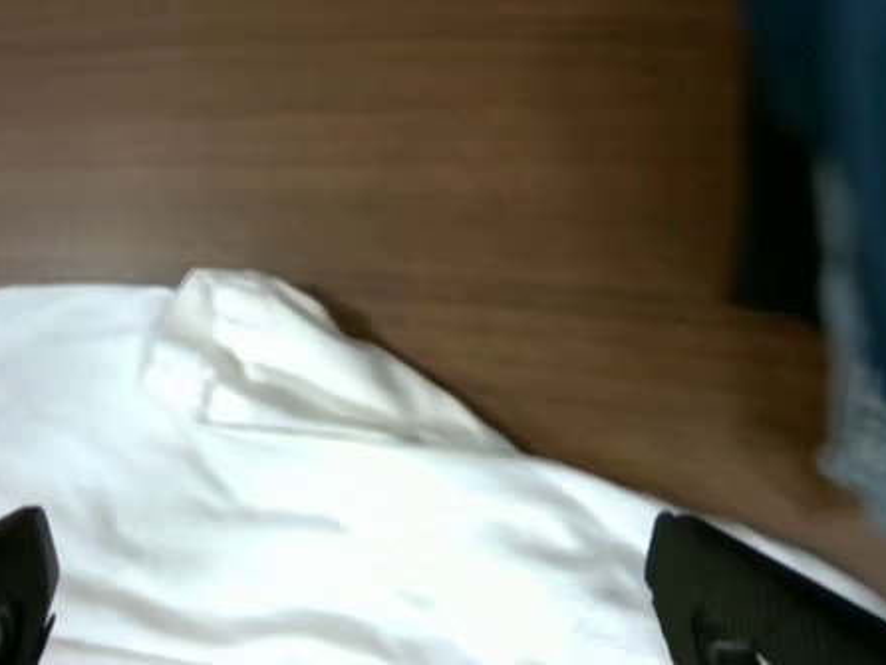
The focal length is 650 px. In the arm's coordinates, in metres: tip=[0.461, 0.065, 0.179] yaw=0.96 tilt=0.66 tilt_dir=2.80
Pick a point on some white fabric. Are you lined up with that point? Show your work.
White fabric: at (302, 519)
Going straight down, the gripper lands at: (458, 476)
Gap right in the image ~ -0.070 m
Gap up in the image ~ -0.021 m
Image right, in the arm's axes = (cos(yaw), sin(yaw)) = (cos(0.96), sin(0.96)) = (0.574, 0.819)
Image up, in the arm's axes = (-sin(yaw), cos(yaw)) = (-0.819, 0.574)
Move = gap right * image right + gap up * image up = -0.070 * (0.574, 0.819) + (-0.021) * (-0.819, 0.574) = (-0.023, -0.069) m
Target = tip + move = (0.461, 0.065) + (-0.023, -0.069) = (0.438, -0.004) m
Distance to move = sqrt((-0.023)**2 + (-0.069)**2) = 0.073 m
Lined up (within 0.02 m)? 0.073 >= 0.02, so no
